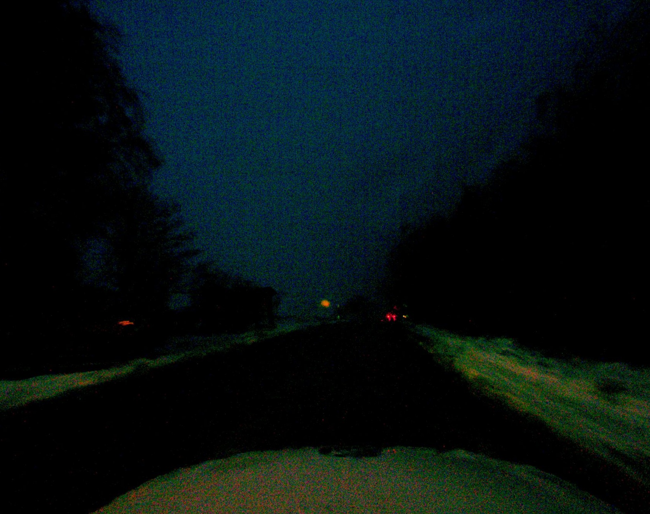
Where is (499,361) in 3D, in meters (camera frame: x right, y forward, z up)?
(4.15, 8.45, -2.47)

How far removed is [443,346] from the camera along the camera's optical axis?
1161 centimetres

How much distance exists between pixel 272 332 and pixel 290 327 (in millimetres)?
4540

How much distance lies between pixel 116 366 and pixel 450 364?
27.0 ft

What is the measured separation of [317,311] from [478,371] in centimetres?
3816

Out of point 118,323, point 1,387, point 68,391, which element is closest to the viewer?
point 68,391

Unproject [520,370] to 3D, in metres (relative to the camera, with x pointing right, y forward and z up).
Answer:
(3.99, 7.22, -2.30)

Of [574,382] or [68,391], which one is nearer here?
[574,382]

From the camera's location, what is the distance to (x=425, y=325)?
72.9ft

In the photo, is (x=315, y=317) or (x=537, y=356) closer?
(x=537, y=356)

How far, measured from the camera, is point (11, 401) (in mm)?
6044

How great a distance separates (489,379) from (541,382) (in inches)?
35.8

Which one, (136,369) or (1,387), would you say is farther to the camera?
(136,369)

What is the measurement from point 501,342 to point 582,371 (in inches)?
229

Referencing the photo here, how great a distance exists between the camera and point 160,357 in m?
11.1

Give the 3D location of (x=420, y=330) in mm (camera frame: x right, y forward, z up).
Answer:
(5217, 19809, -4043)

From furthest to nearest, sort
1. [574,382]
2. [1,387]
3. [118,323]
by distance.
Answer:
[118,323] → [1,387] → [574,382]

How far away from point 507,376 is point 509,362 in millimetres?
1676

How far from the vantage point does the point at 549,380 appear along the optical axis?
240 inches

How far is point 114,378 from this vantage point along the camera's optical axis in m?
7.97

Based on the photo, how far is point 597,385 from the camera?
16.7 ft

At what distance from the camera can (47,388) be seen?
695cm

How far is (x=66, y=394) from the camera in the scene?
21.3 ft
